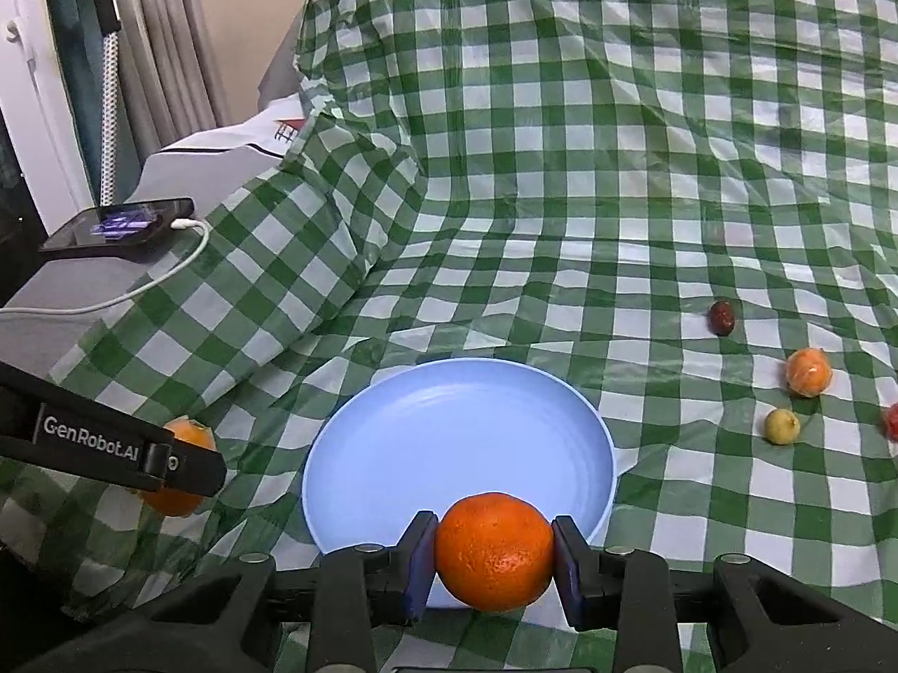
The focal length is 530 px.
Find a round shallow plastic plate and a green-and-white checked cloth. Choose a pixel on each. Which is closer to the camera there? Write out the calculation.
Round shallow plastic plate: pixel (443, 431), depth ~ 37.1 cm
Green-and-white checked cloth: pixel (553, 144), depth ~ 57.4 cm
Comparison: 37.1 < 57.4
Closer to the camera: round shallow plastic plate
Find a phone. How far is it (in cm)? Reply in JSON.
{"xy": [128, 230], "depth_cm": 33.3}
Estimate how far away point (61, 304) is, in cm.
28.4
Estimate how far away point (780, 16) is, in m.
0.431
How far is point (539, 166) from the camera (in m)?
0.586
